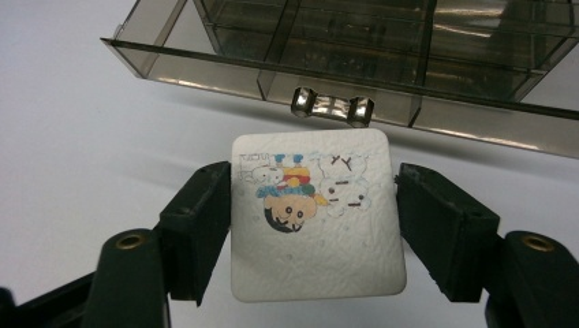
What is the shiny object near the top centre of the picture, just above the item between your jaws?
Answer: It's a metal drawer handle or knob.
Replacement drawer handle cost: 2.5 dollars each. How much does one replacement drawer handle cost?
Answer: One replacement drawer handle costs 2.5 dollars.
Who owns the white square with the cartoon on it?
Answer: I can't tell who owns it from the picture.
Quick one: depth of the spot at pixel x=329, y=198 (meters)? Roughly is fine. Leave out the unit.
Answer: 0.09
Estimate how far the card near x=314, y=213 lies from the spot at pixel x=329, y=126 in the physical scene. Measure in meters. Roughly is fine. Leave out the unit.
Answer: 0.14
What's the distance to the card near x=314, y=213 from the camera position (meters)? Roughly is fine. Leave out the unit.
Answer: 0.09
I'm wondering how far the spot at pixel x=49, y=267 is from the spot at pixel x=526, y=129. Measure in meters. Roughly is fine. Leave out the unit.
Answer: 0.27
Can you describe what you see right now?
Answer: My dark gripper jaws are on either side of a white square with rounded corners and an upside-down cartoon print, in front of a clear smoky plastic drawer with a metal handle on a pale surface.
